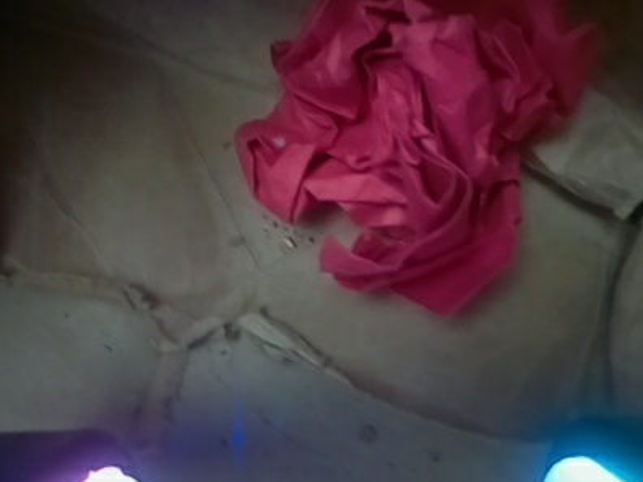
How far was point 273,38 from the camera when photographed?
11.9 centimetres

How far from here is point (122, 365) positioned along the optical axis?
0.110m

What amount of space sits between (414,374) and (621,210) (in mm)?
55

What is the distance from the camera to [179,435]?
0.108 m

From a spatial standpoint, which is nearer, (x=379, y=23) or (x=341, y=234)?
(x=379, y=23)

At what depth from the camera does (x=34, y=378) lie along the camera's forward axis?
10.7 centimetres

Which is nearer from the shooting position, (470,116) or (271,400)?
(470,116)

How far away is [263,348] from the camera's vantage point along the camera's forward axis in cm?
11.4

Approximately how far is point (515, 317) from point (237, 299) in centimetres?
6.1

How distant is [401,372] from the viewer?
0.113 metres

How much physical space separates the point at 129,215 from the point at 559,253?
96mm

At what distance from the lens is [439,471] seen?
109 millimetres

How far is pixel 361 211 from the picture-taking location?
0.349 ft

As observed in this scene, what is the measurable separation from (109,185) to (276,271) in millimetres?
40

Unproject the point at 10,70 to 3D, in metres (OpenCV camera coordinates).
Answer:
(-0.067, -0.037, 0.115)

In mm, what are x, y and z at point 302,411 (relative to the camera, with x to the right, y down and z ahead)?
(-4, 36, 112)

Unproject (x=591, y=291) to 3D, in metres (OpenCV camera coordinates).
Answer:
(0.062, 0.011, 0.120)

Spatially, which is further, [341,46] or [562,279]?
[562,279]

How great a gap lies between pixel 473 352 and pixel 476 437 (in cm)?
1.8

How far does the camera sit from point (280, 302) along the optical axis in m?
0.115

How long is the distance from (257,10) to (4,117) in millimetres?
58
